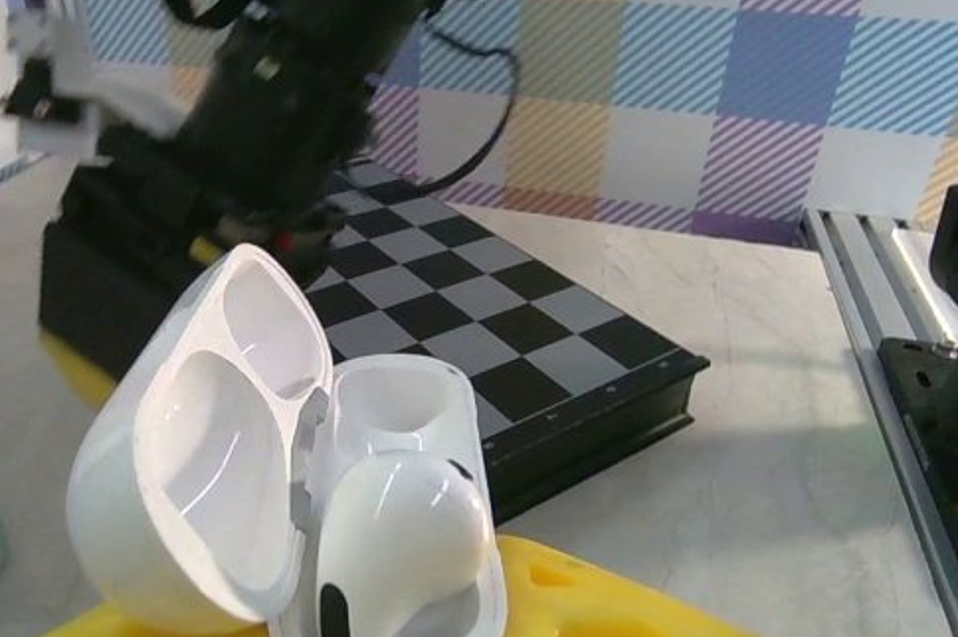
Query: How wide is the earbud at (406, 525) from the gripper's point of view?
Result: about 0.015 meters
Query: What's the length of the vector from the charging case at (212, 459) to the earbud at (406, 525)?
Result: about 0.019 meters
Query: How far into the scene is the earbud at (406, 525), counting from the camera?
Result: about 0.067 meters
